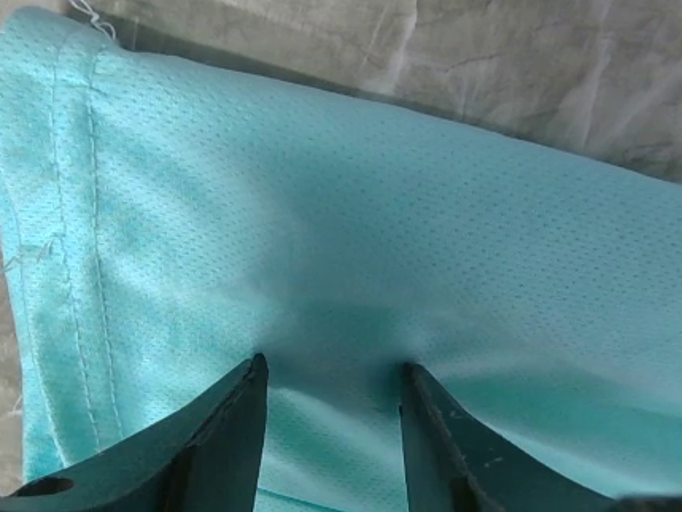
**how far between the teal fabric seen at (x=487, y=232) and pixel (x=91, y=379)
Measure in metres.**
Roughly 0.103 metres.

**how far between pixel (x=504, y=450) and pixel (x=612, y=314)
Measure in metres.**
Roughly 0.058 metres.

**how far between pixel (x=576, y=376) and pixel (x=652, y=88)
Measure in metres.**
Roughly 0.065 metres.

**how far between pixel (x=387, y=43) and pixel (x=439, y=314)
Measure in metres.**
Roughly 0.058 metres.

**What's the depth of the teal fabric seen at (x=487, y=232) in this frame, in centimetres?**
Roughly 12.7 centimetres.

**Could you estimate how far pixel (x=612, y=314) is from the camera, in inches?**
Roughly 5.2 inches.

